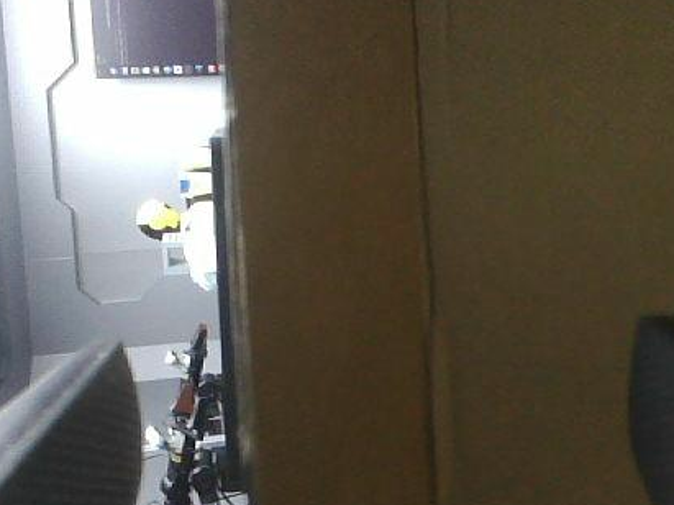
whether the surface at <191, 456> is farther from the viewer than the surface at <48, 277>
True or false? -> false
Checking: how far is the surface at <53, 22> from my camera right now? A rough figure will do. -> 5.0 m
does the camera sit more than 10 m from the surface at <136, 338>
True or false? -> false
